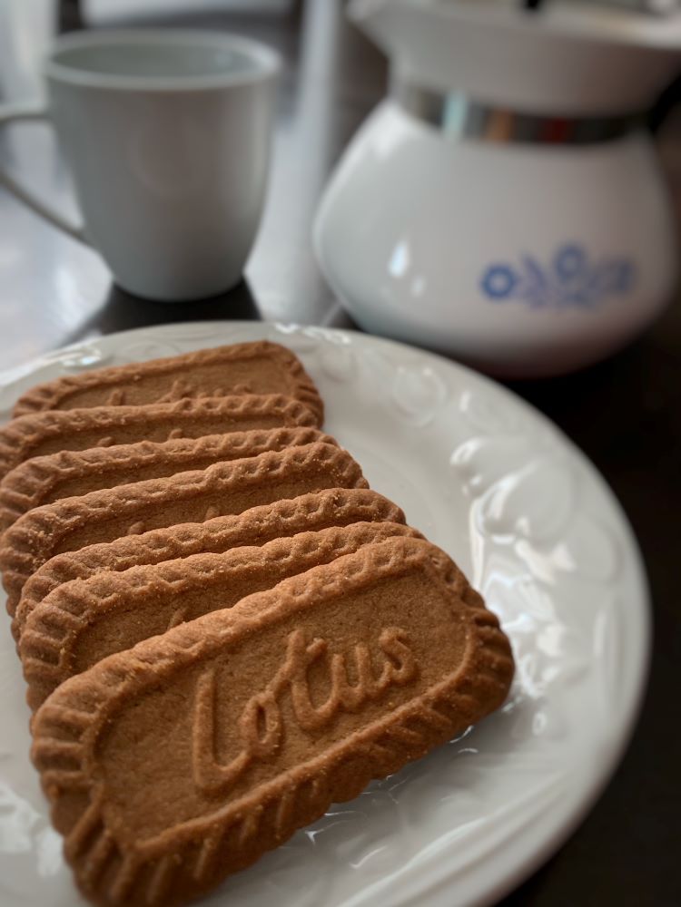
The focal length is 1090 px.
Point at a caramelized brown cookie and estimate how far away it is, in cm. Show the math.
Pixel: (166, 599)
Endpoints: (19, 653), (403, 525)
Apparent size = √((403 − 19)² + (653 − 525)²) = 405 px
Actual size ≈ 5.7 cm
Distance = focal length × actual size / apparent size = 1090 × 5.7 / 405 = 15.3 cm
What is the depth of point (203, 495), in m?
0.170
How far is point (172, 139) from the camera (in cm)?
20.3
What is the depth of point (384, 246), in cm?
20.0
